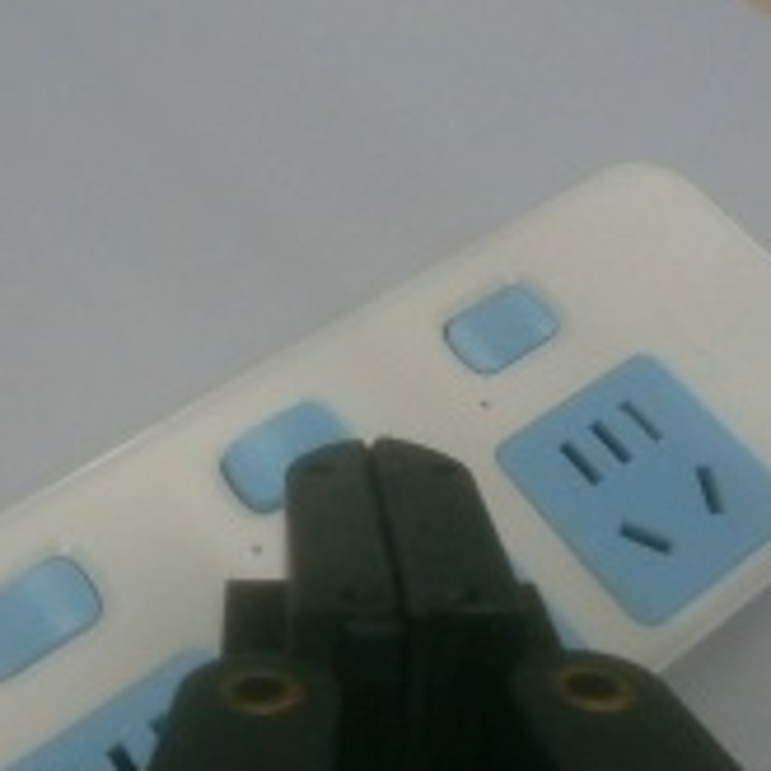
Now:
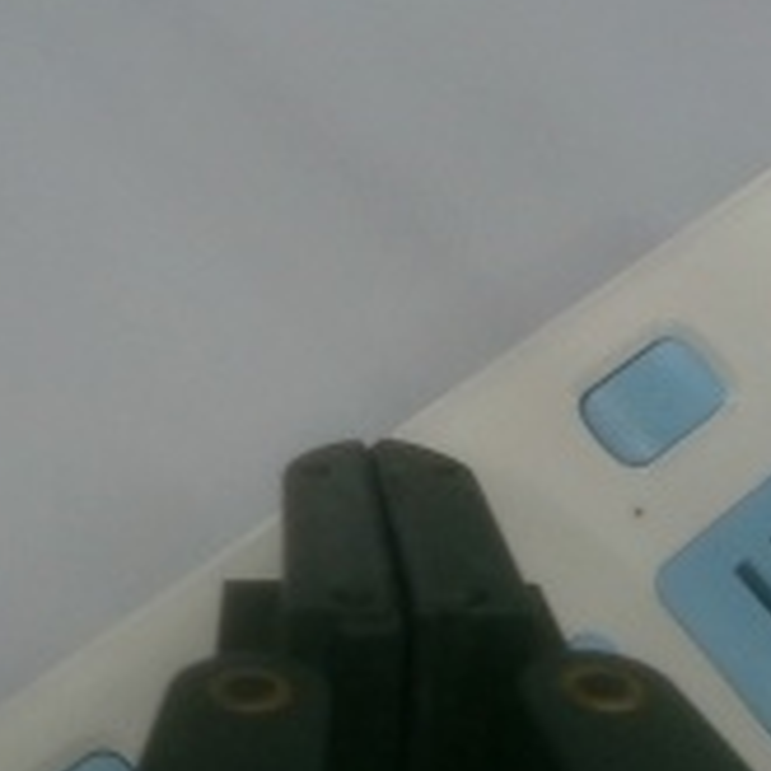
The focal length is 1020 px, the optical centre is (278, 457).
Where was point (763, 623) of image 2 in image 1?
[581, 486]
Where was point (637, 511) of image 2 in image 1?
[484, 405]
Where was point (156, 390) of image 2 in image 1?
[123, 347]
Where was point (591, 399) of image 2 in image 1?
[452, 327]
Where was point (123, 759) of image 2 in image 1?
[82, 571]
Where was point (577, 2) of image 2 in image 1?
[476, 72]
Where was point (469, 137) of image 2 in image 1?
[384, 168]
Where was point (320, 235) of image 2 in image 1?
[260, 237]
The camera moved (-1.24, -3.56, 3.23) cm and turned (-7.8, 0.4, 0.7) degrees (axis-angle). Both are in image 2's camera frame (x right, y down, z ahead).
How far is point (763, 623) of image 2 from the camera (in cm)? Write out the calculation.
In image 1: (581, 486)
Lens distortion: small
Without the rotation = (581, 486) rotated by (7.8, -0.4, -0.7) degrees = (574, 343)
Parallax in y = 343 - 623 = -280 px
Pixels from centre = 343 - 457 = -114 px
Depth = (focal length * move down - pixels from centre * move ahead) / parallax = (1020 * (-3.56) - (-114) * 3.23) / (-280) = (-3631.2 - (-368.22)) / (-280) = -3262.98 / (-280) = 11.7 cm
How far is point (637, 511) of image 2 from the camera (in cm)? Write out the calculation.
In image 1: (484, 405)
Lens distortion: small
Without the rotation = (484, 405) rotated by (7.8, -0.4, -0.7) degrees = (478, 262)
Parallax in y = 262 - 511 = -249 px
Pixels from centre = 262 - 457 = -195 px
Depth = (focal length * move down - pixels from centre * move ahead) / parallax = (1020 * (-3.56) - (-195) * 3.23) / (-249) = (-3631.2 - (-629.85)) / (-249) = -3001.35 / (-249) = 12.1 cm
